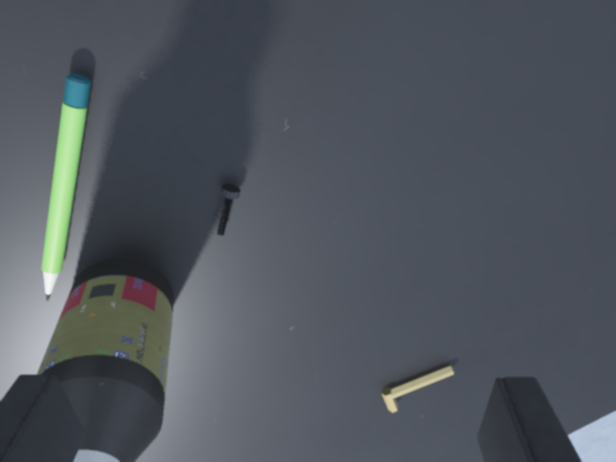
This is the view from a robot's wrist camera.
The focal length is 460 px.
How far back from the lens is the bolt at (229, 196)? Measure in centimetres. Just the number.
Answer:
22.6
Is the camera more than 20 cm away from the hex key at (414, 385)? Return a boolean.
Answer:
True
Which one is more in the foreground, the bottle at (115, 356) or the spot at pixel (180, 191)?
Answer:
bottle at (115, 356)
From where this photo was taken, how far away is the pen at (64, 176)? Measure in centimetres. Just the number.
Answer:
20.6
